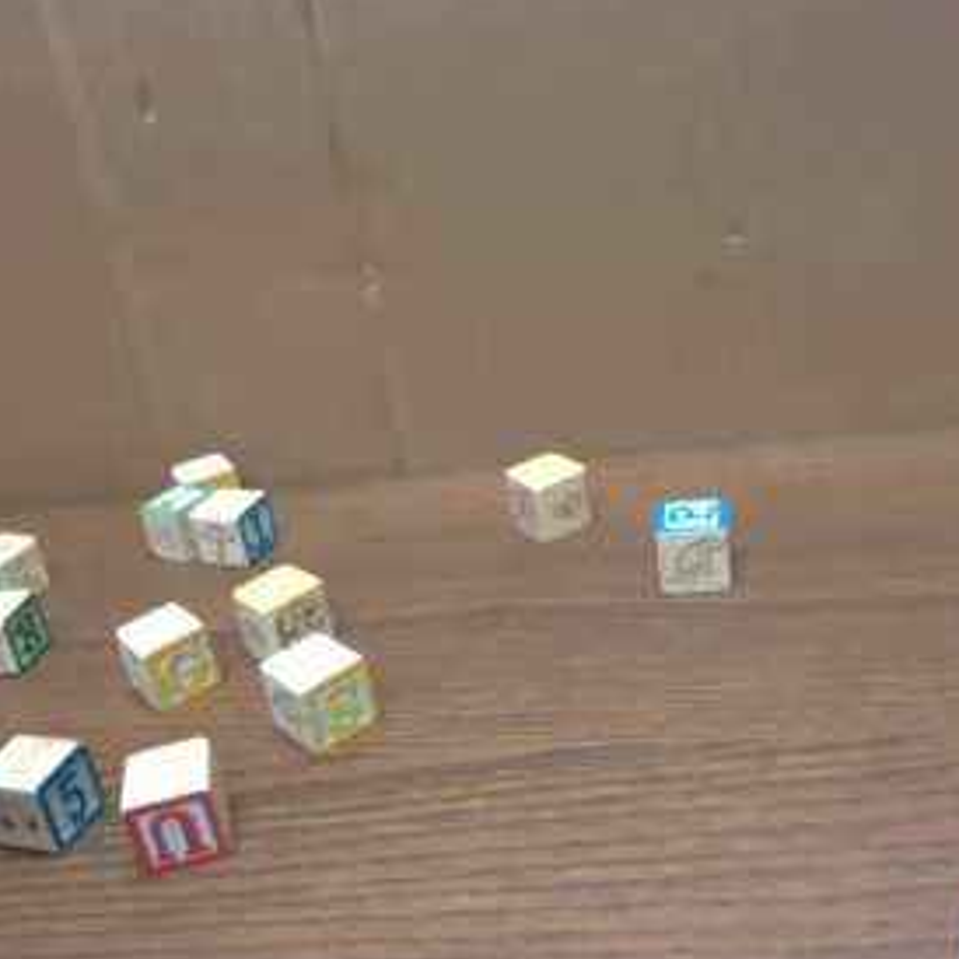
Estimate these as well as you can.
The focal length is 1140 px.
**open gripper how much for the cream cube located at (320, 691)? Answer in mm. A rough figure will do. Format: JSON**
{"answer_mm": 42}

**Distance of the blue-faced cube located at (694, 519) from the lens? Answer in mm. A rough figure will do. Format: JSON**
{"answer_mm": 481}

**In three-dimensional space, how far apart are the cream cube located at (320, 691) and the blue-faced cube located at (694, 519)? Answer in mm. A rough figure will do. Format: JSON**
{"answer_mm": 175}

